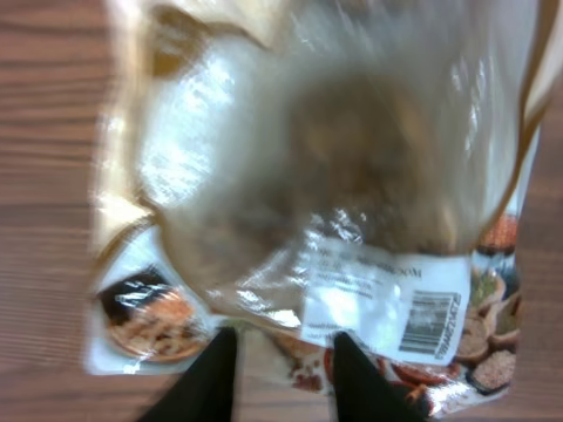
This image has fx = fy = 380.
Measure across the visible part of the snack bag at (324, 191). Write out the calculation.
Actual size ≈ 15.7 cm
Edge pixels: (96, 173), (520, 208)
Size in the image = √((520 - 96)² + (208 - 173)²) = 425 px
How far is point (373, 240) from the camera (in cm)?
12.6
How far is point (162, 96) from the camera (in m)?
0.134
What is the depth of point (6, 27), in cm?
13.9
